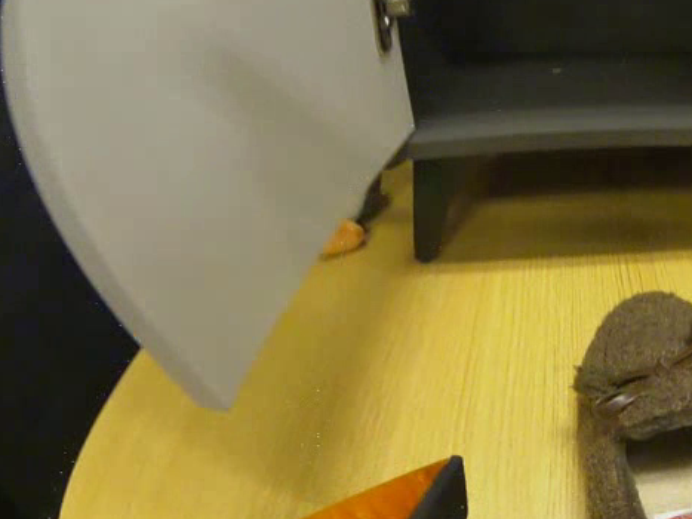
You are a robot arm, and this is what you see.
What's the 3D distance point x=234, y=3 to point x=445, y=236? No need to be exact. Tell me briefly. -> roughly 313 mm
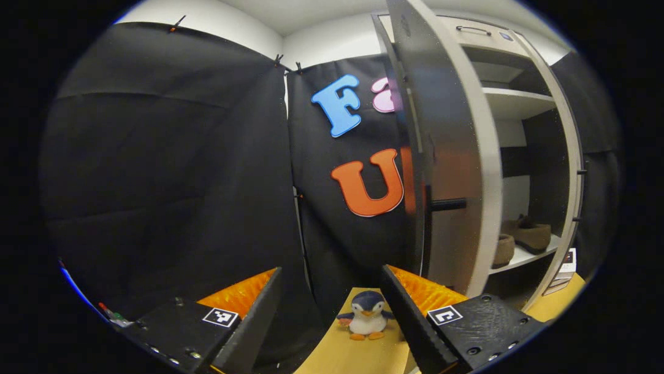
What's the 3D distance point x=248, y=144 to point x=181, y=210? No need to be exact. Tell me briefly. -> roughly 385 mm
